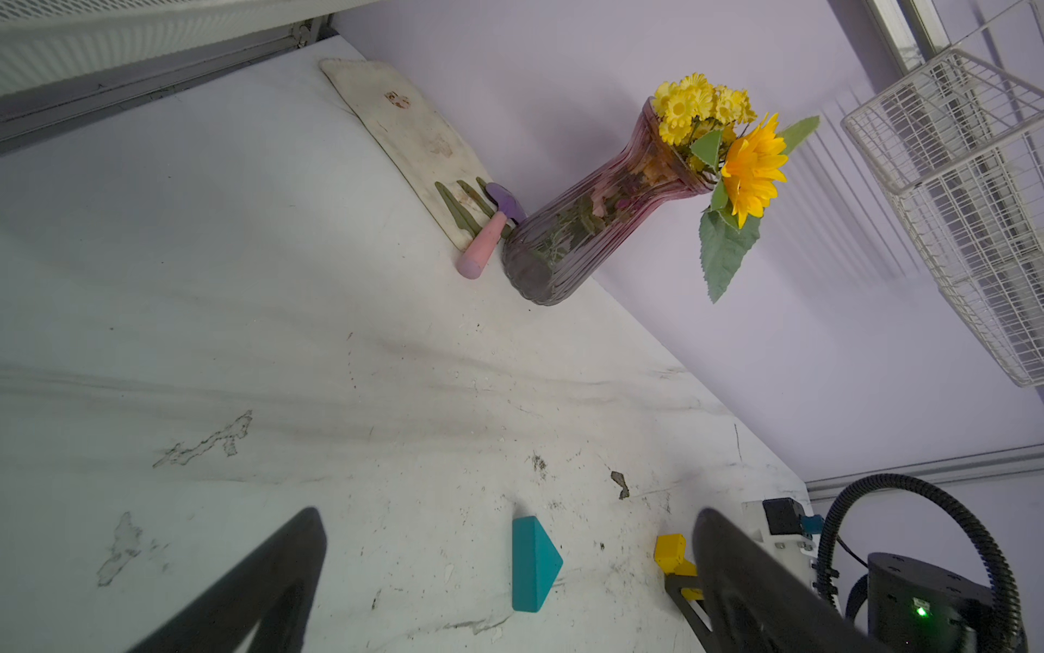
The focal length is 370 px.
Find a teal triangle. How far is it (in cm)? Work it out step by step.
Position in the image: (534, 554)
Opposite edges: (513, 564), (562, 564)
Size in the image = 562 − 513 = 49 px
True size ≈ 3.8 cm
Distance = focal length × true size ÷ size in the image = 370 × 3.8 ÷ 49 = 28.7 cm
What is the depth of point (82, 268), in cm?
20.9
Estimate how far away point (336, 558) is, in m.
0.225
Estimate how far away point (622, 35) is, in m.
0.406
